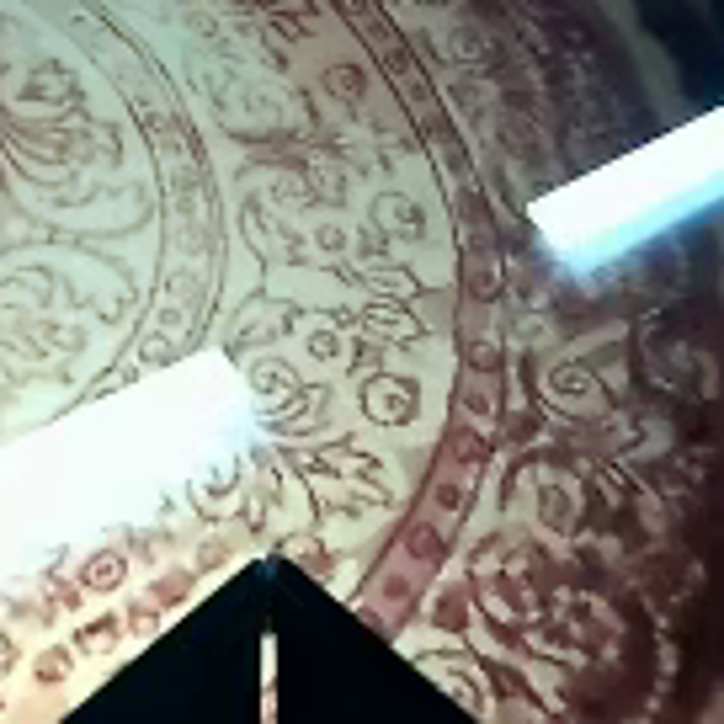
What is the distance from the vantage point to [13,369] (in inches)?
23.29

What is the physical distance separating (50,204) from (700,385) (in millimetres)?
361

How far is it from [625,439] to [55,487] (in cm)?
29.8

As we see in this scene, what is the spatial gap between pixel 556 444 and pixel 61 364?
254 millimetres

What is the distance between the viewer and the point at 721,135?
2.721 ft

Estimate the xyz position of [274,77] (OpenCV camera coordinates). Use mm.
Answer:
(-51, -164, 743)

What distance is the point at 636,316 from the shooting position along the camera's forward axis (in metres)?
0.729

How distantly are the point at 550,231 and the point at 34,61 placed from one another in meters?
0.303

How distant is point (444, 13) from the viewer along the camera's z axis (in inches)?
32.03

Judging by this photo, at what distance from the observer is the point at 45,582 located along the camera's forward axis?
545mm

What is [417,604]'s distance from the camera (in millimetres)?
596

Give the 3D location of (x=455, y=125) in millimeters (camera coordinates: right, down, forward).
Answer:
(54, -139, 765)

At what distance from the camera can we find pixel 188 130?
0.701 m

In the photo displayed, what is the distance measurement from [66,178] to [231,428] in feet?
0.536

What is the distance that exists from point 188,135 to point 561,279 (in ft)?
0.724

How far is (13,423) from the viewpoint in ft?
1.901

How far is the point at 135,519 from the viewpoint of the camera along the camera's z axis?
0.573 m

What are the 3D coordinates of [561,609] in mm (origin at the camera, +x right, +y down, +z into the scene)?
(95, 118, 617)
